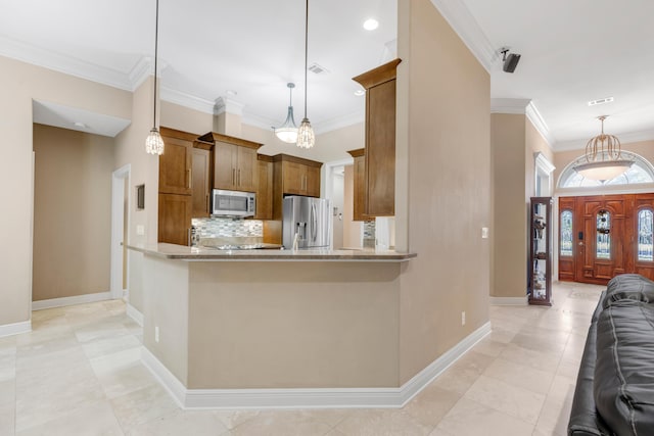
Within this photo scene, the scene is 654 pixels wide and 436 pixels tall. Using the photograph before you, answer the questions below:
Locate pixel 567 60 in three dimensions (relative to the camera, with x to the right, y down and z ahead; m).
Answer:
(2.86, -1.87, 3.81)

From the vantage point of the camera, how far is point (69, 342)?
340 centimetres

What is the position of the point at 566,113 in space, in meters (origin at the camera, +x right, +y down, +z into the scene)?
(4.08, -1.77, 5.47)

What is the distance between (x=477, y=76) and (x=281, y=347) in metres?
3.38

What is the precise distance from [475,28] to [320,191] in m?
3.79

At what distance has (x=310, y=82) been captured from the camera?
452 cm

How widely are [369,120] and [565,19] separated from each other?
223cm

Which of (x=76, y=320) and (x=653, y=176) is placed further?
(x=653, y=176)

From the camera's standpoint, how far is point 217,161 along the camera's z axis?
495 cm

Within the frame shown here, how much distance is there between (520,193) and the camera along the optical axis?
5086mm

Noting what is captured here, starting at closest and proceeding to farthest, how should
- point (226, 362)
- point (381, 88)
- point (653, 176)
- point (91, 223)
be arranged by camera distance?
point (226, 362), point (381, 88), point (91, 223), point (653, 176)

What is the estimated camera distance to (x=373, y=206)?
108 inches

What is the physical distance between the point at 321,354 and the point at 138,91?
4.18 metres

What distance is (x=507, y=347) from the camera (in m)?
3.34

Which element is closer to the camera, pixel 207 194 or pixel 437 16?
pixel 437 16

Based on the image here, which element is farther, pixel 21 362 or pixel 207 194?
pixel 207 194

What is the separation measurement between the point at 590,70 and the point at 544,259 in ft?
9.28

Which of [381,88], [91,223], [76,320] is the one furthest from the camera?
[91,223]

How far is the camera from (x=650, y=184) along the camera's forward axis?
20.8ft

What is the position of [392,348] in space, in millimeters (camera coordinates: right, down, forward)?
(462, 917, 2254)

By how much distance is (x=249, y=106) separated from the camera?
5473mm

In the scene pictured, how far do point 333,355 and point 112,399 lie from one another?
5.34 feet

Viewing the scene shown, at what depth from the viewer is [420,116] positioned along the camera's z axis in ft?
8.19
